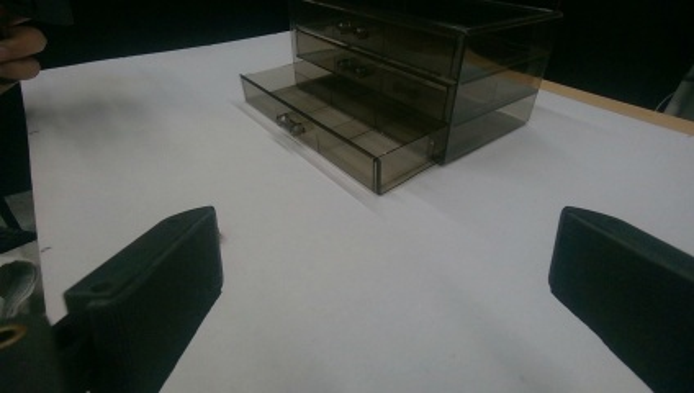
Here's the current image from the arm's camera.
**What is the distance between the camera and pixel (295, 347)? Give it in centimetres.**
The distance from the camera to pixel (295, 347) is 16.9 centimetres.

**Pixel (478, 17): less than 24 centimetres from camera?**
No.

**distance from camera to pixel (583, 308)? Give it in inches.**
Pixel (583, 308) has a depth from the camera of 3.1 inches.

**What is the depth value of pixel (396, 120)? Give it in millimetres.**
Pixel (396, 120) has a depth from the camera of 318 millimetres.

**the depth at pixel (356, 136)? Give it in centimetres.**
The camera is separated from pixel (356, 136) by 33.0 centimetres.

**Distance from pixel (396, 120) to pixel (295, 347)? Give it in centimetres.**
Between pixel (295, 347) and pixel (396, 120), the distance is 21.6 centimetres.

